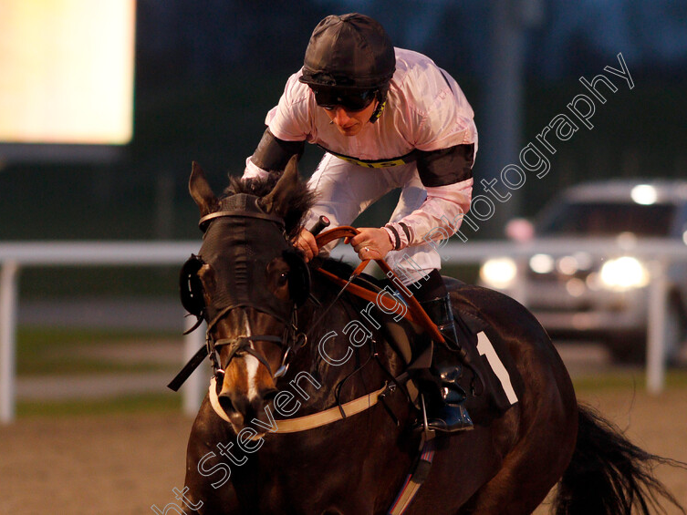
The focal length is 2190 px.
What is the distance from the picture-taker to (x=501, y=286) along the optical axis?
55.3ft

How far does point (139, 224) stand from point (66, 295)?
28375 millimetres

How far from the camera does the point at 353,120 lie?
578 centimetres

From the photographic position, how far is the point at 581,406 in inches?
328

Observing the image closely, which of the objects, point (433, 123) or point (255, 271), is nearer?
point (255, 271)

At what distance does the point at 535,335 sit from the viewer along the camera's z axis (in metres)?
7.60

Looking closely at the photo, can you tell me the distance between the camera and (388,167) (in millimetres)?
6528

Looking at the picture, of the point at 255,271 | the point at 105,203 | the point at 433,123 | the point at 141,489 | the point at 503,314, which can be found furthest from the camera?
the point at 105,203

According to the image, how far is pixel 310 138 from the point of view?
21.0 ft

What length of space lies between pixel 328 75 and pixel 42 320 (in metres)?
13.8

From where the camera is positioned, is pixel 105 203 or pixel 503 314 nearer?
pixel 503 314

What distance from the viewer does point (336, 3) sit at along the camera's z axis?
7606 centimetres

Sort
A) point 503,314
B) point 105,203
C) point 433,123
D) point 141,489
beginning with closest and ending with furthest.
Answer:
point 433,123 → point 503,314 → point 141,489 → point 105,203

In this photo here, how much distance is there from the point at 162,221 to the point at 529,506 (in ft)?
122

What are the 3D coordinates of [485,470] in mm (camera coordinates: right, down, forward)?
(439, 659, 6772)

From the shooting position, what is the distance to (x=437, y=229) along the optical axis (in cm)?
621

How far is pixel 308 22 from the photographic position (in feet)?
242

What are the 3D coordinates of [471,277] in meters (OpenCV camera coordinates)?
(1.31, 0.21, 22.55)

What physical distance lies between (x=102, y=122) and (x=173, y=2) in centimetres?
5063

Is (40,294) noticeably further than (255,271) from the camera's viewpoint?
Yes

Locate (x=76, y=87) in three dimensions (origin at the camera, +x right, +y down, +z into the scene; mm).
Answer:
(-2551, -1619, 20926)

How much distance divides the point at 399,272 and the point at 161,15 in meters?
72.9

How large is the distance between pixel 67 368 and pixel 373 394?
11.5 metres
